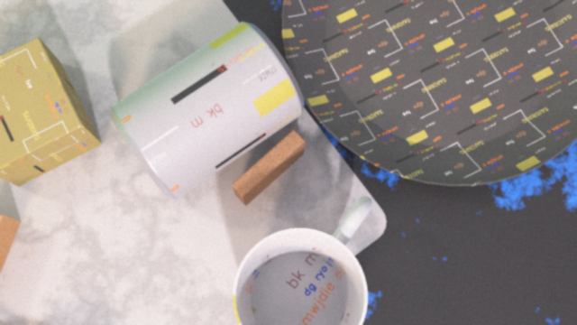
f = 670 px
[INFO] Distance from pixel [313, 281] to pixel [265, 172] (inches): 3
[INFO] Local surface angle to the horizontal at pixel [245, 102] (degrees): 31
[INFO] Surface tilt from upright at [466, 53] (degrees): 90
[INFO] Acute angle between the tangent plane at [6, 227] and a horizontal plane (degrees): 90
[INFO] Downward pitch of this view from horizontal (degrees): 77
